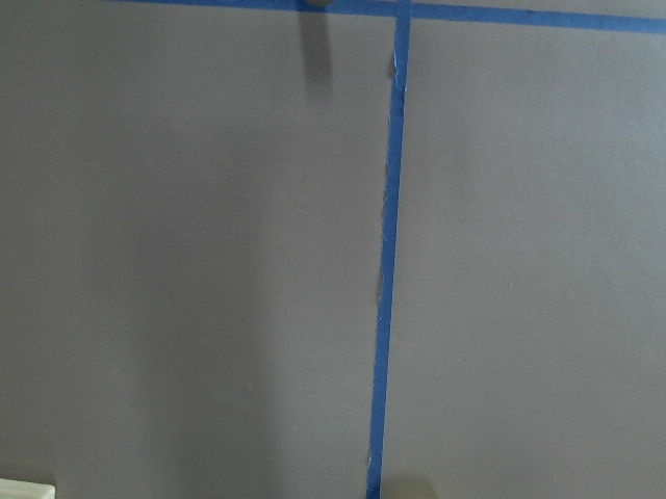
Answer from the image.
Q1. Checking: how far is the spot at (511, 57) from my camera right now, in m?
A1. The depth is 0.334 meters.

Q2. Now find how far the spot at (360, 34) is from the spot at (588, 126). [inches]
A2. Estimated: 6.8 inches.

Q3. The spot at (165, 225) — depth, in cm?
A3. 33.9 centimeters or so.

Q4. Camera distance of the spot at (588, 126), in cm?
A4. I'd say 33.8 centimeters.

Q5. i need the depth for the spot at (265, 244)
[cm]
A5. Around 34.1 centimeters.

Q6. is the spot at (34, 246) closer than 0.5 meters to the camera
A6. yes

